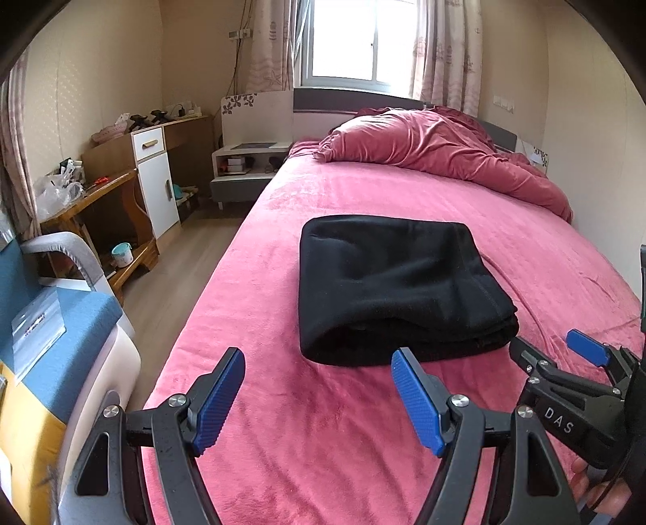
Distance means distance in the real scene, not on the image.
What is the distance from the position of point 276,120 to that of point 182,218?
966 mm

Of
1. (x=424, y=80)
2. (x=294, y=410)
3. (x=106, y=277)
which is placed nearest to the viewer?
(x=294, y=410)

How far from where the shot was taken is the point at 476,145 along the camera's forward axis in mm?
1052

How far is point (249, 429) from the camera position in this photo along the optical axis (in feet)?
0.68

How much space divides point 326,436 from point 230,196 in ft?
5.35

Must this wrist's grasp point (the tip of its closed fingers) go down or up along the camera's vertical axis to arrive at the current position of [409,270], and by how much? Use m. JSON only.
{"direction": "up", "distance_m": 0.048}

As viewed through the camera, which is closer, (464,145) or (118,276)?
(118,276)

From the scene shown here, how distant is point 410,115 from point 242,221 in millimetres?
1187

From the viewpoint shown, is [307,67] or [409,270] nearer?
[409,270]

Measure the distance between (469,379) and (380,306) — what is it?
0.16m

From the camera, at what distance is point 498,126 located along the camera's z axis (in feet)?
4.55

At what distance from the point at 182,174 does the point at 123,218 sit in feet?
3.17

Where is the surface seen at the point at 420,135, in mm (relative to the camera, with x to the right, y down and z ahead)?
(483, -688, 956)

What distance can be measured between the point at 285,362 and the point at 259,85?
1862mm

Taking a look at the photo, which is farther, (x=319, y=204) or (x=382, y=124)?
(x=382, y=124)

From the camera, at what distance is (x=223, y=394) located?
0.09 metres

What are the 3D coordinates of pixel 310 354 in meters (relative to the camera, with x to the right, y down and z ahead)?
(-0.007, 0.075, 0.248)

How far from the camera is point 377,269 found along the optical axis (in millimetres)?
307

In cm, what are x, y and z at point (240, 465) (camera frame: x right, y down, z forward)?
(-7.2, 17.1, 17.7)

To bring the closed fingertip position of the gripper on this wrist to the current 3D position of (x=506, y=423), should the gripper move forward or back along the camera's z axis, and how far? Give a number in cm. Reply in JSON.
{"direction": "back", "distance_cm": 7.2}

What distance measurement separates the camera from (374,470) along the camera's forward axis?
17.8cm

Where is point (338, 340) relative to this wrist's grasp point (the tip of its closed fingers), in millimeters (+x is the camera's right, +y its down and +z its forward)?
(21, 26, 122)

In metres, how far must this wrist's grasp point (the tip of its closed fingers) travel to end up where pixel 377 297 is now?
0.13

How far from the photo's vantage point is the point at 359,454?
0.19 meters

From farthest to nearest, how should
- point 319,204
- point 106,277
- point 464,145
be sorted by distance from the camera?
point 464,145
point 106,277
point 319,204

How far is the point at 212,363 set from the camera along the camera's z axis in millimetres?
267

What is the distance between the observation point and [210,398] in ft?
0.25
